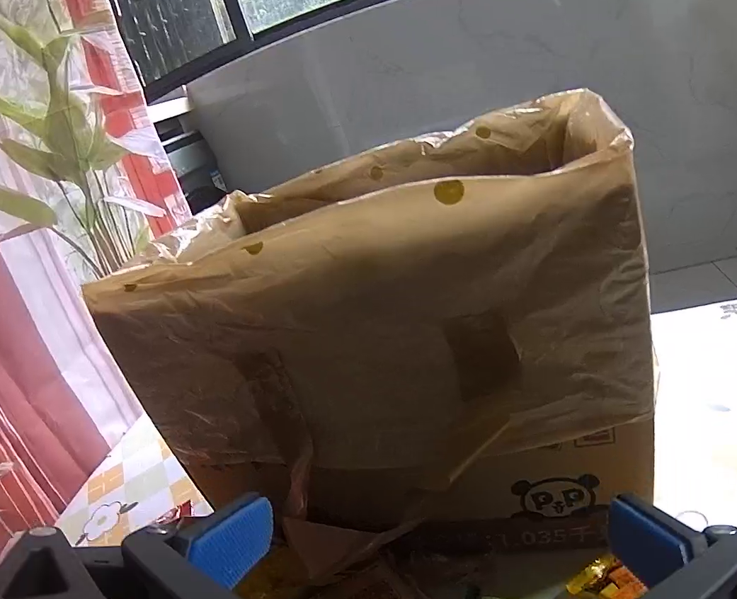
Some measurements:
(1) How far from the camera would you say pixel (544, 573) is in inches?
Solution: 10.3
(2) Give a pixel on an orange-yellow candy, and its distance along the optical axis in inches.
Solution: (597, 575), 9.4 inches
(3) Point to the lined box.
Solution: (413, 326)
